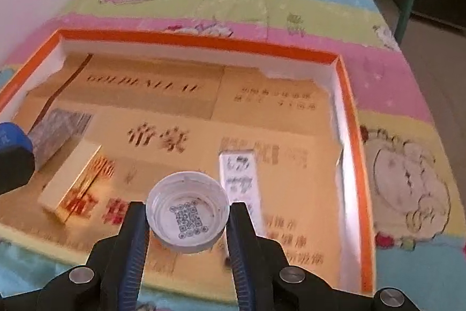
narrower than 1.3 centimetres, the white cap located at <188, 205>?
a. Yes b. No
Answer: b.
